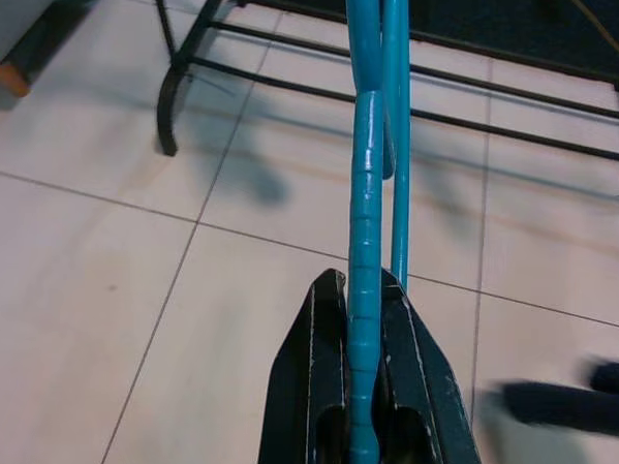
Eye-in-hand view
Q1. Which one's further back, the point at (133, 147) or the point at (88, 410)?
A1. The point at (133, 147)

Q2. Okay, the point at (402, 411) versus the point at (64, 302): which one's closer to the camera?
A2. The point at (402, 411)

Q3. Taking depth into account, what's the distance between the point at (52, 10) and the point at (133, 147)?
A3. 48.5 cm

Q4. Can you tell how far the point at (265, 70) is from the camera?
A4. 99.7 cm

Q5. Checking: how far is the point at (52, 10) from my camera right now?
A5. 104.5 cm

